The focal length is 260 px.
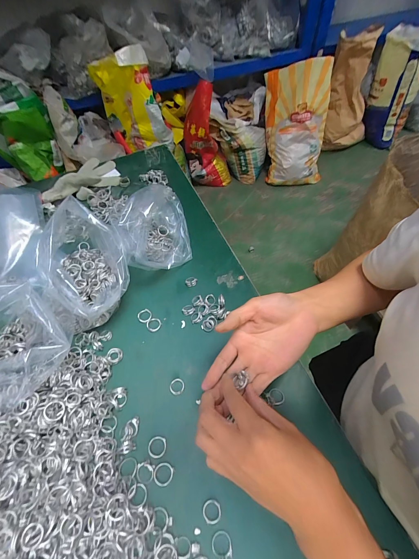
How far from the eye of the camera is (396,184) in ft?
2.417

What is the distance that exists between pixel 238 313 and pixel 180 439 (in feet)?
0.589

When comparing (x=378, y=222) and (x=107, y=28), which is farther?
(x=107, y=28)

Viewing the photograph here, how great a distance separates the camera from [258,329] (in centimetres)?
29.4

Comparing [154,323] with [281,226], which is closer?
[154,323]

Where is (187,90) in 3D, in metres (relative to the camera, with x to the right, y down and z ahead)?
(-0.134, -1.157, 1.591)

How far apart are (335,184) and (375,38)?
757 mm

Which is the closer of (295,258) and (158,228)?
(158,228)

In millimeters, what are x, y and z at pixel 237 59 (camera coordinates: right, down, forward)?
(165, -1300, 1534)

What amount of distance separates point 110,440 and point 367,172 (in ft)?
6.872

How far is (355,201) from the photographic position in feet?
5.268

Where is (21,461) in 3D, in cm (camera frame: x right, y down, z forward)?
(-21.1, 20.4, 29.1)

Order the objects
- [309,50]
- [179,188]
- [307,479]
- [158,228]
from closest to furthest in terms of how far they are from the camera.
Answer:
[307,479] → [158,228] → [179,188] → [309,50]

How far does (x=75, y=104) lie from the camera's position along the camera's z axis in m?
1.356

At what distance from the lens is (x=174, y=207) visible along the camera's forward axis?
47.7 cm

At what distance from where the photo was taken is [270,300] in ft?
0.967

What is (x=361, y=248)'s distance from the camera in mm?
919

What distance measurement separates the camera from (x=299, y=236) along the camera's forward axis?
1.486m

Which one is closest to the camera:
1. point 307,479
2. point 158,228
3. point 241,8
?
point 307,479

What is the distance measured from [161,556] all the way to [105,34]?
5.826 ft

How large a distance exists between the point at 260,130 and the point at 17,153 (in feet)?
4.554

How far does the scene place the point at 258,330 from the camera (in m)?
0.295

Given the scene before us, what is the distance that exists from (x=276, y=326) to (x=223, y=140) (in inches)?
66.12
